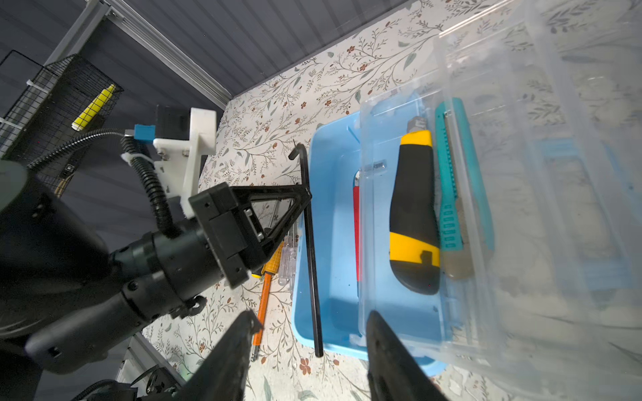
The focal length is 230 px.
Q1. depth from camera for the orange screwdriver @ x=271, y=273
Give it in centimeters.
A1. Around 37.0cm.

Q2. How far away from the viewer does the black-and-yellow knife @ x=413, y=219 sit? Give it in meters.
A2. Around 0.191m.

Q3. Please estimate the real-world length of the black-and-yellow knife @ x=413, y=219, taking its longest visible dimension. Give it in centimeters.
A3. Around 16.0cm.

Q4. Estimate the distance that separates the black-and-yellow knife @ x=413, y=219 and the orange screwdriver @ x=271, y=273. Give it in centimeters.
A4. Around 25.6cm.

